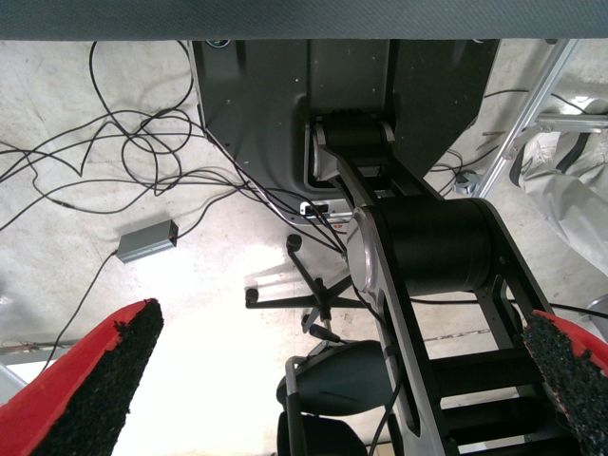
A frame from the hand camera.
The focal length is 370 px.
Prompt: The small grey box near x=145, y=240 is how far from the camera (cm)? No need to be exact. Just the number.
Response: 129

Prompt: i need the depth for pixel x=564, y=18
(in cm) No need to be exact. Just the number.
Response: 13

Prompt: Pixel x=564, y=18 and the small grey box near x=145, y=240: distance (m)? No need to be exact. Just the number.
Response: 1.35

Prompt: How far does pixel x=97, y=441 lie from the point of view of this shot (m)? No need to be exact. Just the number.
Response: 0.07

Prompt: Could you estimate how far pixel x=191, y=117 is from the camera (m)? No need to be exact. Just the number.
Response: 1.06

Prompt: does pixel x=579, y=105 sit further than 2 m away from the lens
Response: no

